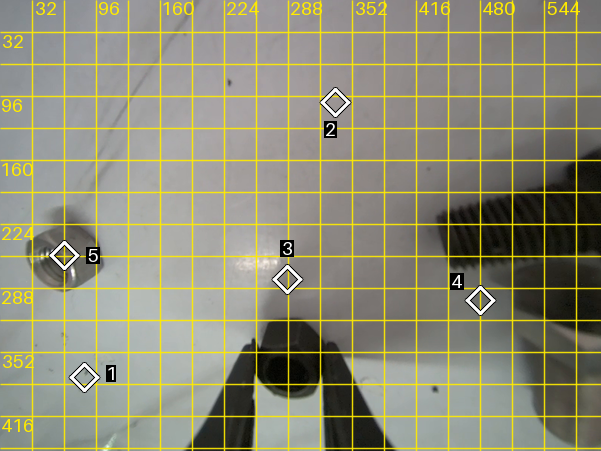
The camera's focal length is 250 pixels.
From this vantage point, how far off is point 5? 9.1 centimetres
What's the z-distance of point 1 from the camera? 14.3 centimetres
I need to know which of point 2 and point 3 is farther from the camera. Point 3
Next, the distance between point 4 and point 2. 7.2 centimetres
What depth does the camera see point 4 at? 8.3 centimetres
